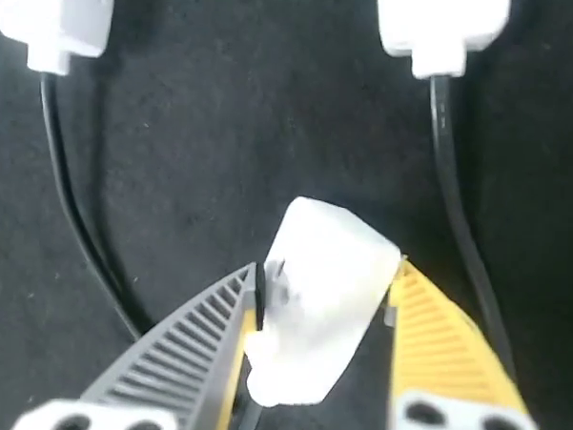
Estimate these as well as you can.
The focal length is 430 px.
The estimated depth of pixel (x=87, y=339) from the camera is 15.0cm.
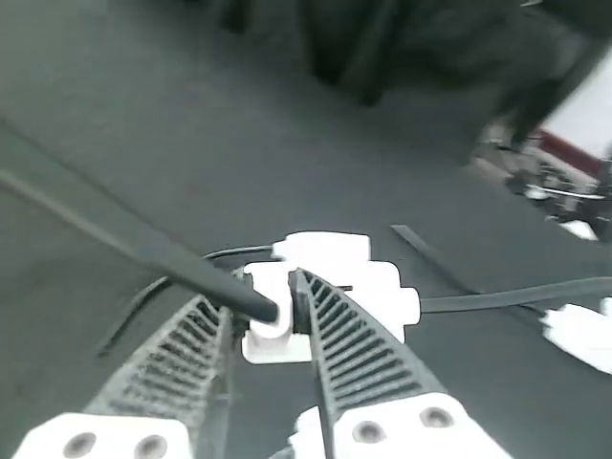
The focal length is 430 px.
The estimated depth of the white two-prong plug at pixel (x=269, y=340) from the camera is 11.6cm.
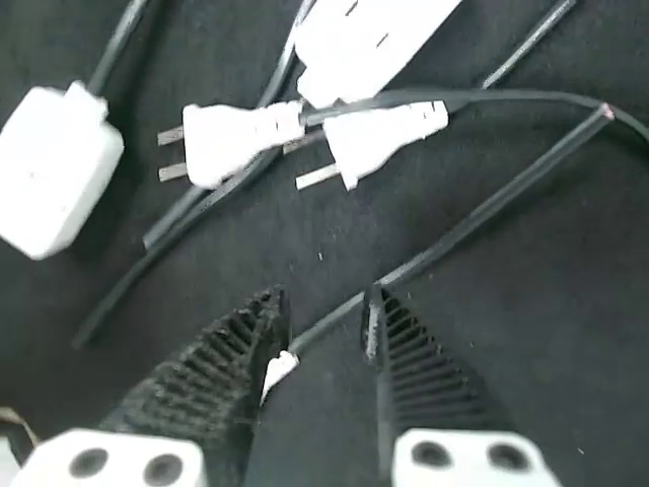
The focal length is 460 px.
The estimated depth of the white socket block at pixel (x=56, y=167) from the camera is 15.2cm.
